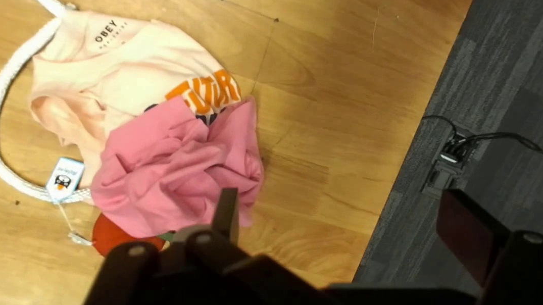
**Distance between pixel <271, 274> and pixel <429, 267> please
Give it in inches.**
That's roughly 67.7 in.

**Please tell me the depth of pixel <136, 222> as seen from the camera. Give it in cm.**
Roughly 39.5 cm from the viewpoint.

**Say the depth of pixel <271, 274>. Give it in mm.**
91 mm from the camera.

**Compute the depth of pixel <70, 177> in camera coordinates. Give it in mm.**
It's about 443 mm away.

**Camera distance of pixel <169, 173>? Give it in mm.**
I'd say 374 mm.

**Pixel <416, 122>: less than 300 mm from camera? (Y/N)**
N.

